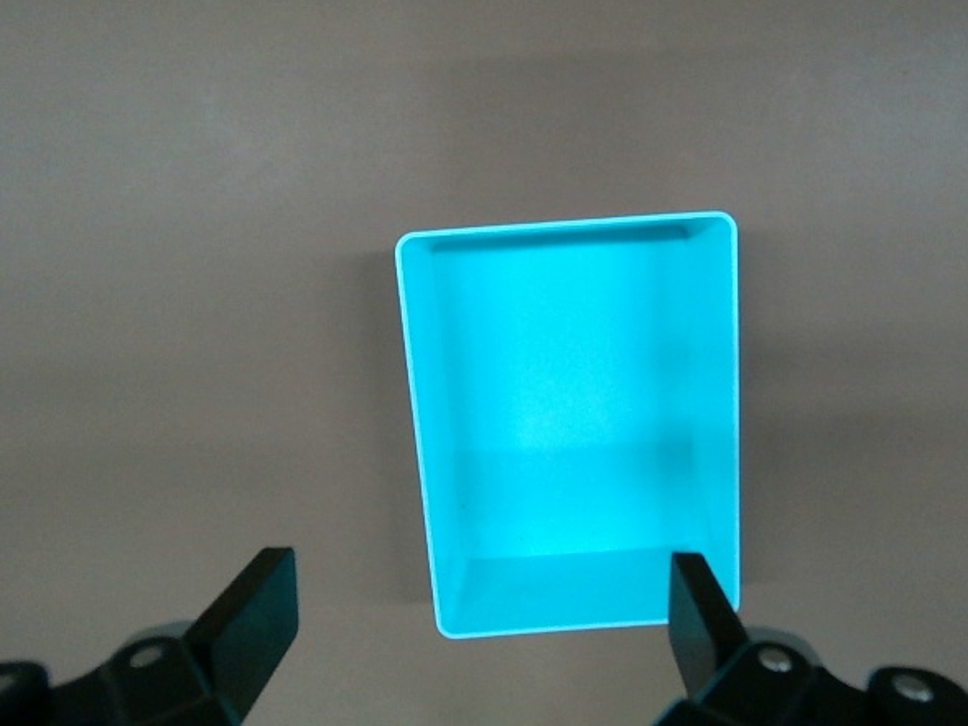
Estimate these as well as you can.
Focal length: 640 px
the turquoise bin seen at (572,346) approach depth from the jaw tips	15.2 inches
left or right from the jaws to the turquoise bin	right
